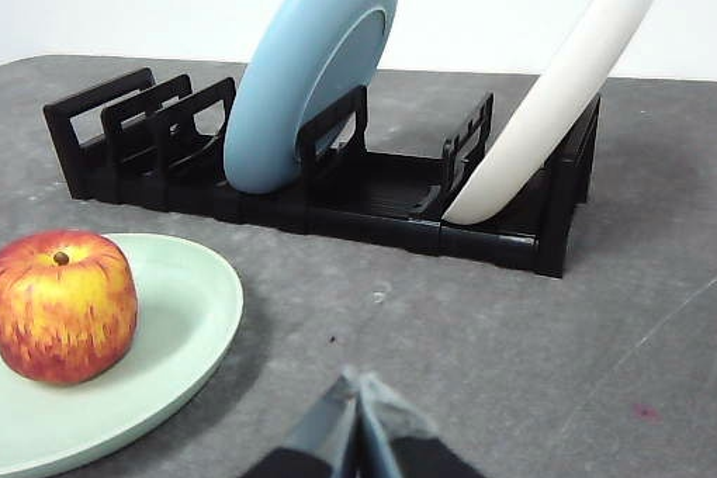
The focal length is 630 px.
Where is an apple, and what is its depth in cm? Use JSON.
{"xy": [59, 290], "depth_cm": 29.2}
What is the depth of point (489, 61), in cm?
75.5
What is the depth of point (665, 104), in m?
0.620
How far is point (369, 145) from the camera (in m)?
0.592
